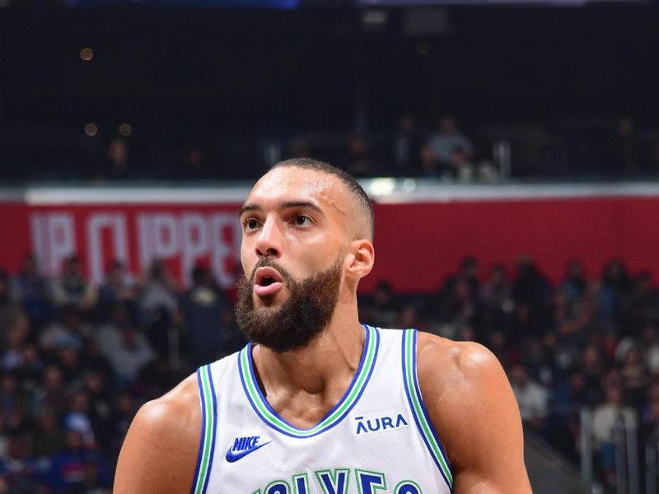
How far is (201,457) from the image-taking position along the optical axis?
2771 millimetres

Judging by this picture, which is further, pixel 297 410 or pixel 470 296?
pixel 470 296

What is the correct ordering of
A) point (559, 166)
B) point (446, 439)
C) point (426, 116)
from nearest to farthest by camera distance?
1. point (446, 439)
2. point (559, 166)
3. point (426, 116)

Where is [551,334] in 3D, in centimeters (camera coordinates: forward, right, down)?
(1275, 256, 101)

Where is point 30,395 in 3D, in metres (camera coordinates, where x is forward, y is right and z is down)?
(11.16, -3.02, 1.50)

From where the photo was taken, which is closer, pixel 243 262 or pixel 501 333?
pixel 243 262

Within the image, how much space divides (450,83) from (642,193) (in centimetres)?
515

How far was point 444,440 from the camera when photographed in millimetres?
2754

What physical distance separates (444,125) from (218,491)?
12.6m

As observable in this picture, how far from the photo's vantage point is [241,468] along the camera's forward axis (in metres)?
2.74

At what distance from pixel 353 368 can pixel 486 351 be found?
1.19ft

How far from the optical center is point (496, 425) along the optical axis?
2.75m

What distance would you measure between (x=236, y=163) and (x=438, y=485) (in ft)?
39.7

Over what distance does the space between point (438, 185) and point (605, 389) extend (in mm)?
3566

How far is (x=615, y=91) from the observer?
61.1 ft

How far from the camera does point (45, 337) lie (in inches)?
466

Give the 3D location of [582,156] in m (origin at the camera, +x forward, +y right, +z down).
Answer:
(15.12, 3.46, -1.24)

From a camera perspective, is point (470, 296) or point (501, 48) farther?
point (501, 48)

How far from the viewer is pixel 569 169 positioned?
581 inches

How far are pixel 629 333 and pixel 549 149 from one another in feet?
10.7

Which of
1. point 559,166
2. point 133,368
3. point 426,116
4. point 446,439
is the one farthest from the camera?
point 426,116

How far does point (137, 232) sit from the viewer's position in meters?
13.5

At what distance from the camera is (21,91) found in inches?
698
